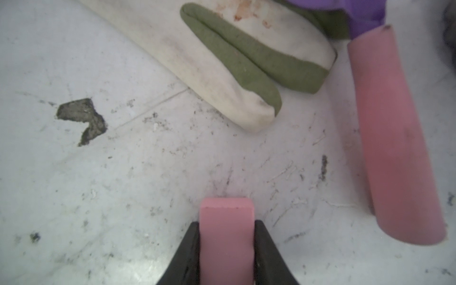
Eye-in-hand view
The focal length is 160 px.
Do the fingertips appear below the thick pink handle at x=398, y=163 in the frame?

yes

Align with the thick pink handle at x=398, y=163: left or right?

right

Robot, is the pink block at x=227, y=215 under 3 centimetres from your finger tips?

yes

